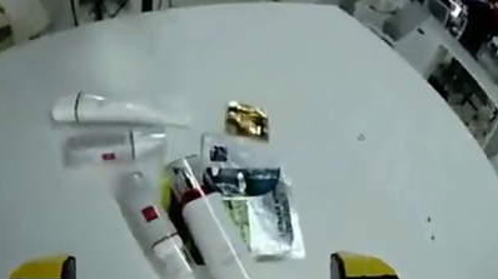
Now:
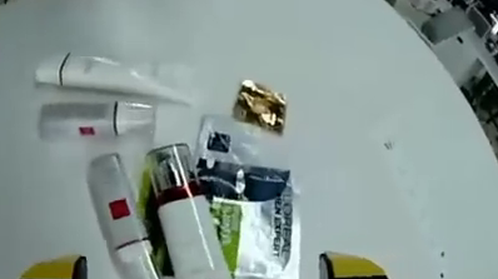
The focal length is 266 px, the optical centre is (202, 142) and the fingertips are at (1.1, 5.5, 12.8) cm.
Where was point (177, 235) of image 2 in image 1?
[201, 226]
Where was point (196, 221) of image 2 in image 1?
[213, 217]
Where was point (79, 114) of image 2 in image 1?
[102, 143]
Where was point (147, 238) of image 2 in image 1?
[176, 233]
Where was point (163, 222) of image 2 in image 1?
[187, 220]
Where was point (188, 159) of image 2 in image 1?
[198, 168]
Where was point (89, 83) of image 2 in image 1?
[101, 117]
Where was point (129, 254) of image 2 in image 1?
[164, 249]
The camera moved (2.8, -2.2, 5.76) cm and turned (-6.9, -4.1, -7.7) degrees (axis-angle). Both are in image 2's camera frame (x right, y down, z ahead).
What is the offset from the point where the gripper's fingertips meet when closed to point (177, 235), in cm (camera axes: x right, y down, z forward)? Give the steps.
In image 1: (201, 226)
Lens distortion: small
Corrected for the turn = (201, 226) rotated by (6.9, 4.1, 7.7) degrees = (211, 192)
Parallax in y = 192 − 235 = -43 px
Pixels from centre = 192 − 142 = 50 px
Depth = (focal length × move down − pixels from centre × move ahead) ÷ parallax = (266 × (-2.2) − 50 × 5.76) ÷ (-43) = (-585.2 − 288) ÷ (-43) = -873.2 ÷ (-43) = 20.3 cm
Right of the camera ≈ -2.0 cm
Down from the camera ≈ 7.5 cm
Offset = (right, down, depth) − fingertips = (-2.0, 7.5, 20.3) − (1.1, 5.5, 12.8) = (-3.1, 2.0, 7.5) cm
Would closing now pinch that exact spot? no
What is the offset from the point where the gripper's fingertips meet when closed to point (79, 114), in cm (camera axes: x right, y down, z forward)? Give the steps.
In image 1: (102, 143)
Lens distortion: too large to triangulate
Depth ≈ 24.3 cm
Right of the camera ≈ -12.2 cm
Down from the camera ≈ -2.7 cm
Offset = (right, down, depth) − fingertips = (-12.2, -2.7, 24.3) − (1.1, 5.5, 12.8) = (-13.3, -8.2, 11.5) cm
Would closing now pinch that exact spot? no
